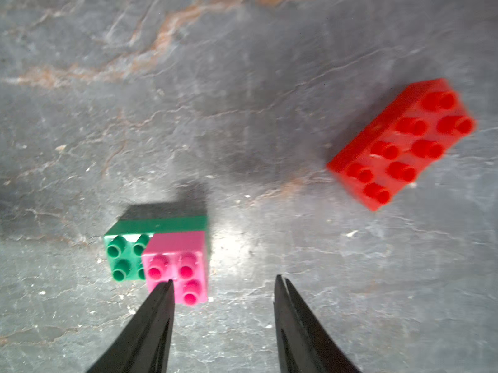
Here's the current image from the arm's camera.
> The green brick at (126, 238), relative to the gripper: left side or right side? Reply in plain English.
The lateral correction needed for the green brick at (126, 238) is to the left.
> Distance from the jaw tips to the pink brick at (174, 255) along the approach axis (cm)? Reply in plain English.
To be level with the pink brick at (174, 255), the gripper must still advance 2.2 cm.
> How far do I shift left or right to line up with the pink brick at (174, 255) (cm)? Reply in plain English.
Laterally, the pink brick at (174, 255) lies away from the gripper tips by 2.6 cm to the left.
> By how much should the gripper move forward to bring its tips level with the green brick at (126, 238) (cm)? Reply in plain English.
In the pointing direction, the distance still to close between the jaws and the green brick at (126, 238) is 4.0 cm.
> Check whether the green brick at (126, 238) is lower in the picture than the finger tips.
No.
